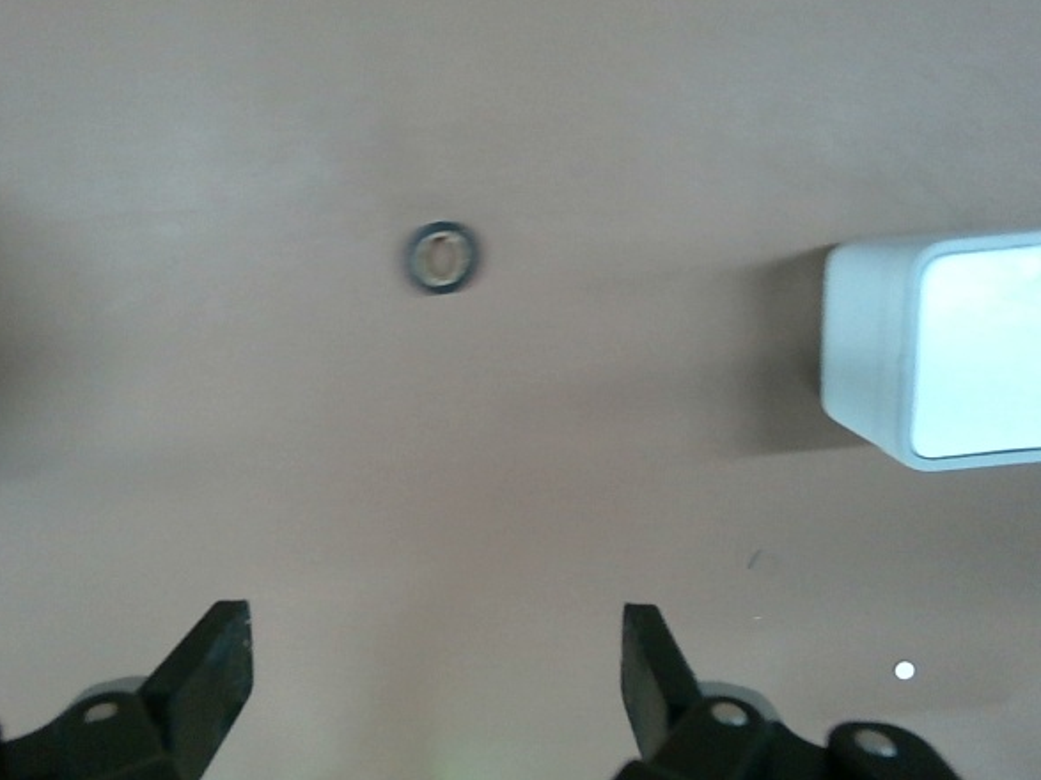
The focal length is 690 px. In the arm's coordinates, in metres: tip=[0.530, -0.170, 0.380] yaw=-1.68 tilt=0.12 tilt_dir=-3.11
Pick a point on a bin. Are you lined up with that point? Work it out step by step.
Bin: at (942, 350)
Going straight down, the gripper lands at: (457, 370)
Error right in the image ≈ 0.303 m
Error up in the image ≈ 0.029 m
Image right, in the arm's axes = (cos(yaw), sin(yaw)) = (cos(-1.68), sin(-1.68)) = (-0.109, -0.994)
Image up, in the arm's axes = (-sin(yaw), cos(yaw)) = (0.994, -0.109)
Move = error right × image right + error up × image up = 0.303 × (-0.109, -0.994) + 0.029 × (0.994, -0.109) = (-0.004, -0.304) m
New position = tip + move = (0.530, -0.170) + (-0.004, -0.304) = (0.526, -0.474) m
Length of the move = √((-0.004)² + (-0.304)²) = 0.304 m
Lined up (within 0.02 m)? 0.304 ≥ 0.02, so no
